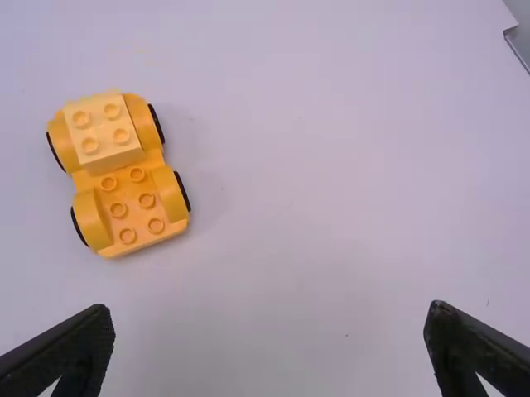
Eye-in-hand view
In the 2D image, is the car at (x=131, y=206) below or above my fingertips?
Above
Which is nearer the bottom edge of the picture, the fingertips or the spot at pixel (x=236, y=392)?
The spot at pixel (x=236, y=392)
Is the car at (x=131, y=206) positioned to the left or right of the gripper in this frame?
Left
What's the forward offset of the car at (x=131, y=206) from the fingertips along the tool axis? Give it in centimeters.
9.2 centimeters
